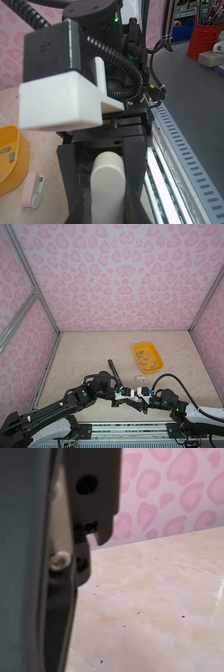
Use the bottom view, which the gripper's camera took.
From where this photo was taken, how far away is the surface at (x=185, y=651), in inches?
16.2 inches

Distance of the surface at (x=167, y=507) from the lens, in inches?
32.4 inches

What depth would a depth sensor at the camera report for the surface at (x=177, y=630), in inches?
17.5 inches

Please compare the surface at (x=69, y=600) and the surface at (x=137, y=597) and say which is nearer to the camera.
The surface at (x=69, y=600)

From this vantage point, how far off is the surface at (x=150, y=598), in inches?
20.2 inches

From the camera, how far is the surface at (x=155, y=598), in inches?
20.2 inches

